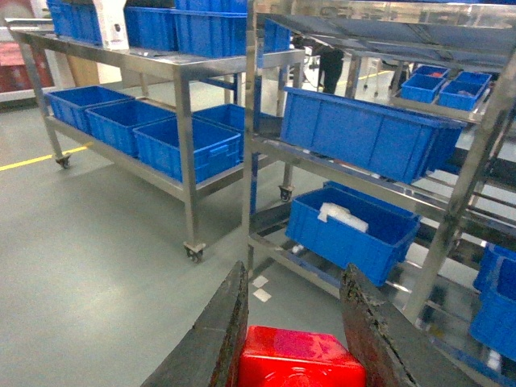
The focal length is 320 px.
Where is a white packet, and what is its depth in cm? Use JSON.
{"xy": [343, 216], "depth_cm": 116.0}
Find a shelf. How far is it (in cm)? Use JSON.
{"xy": [251, 145], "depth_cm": 111.4}
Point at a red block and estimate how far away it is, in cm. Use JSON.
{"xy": [300, 365], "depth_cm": 7.9}
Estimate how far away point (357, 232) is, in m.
1.11
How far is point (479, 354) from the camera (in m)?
1.00
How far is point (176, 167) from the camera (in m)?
1.41
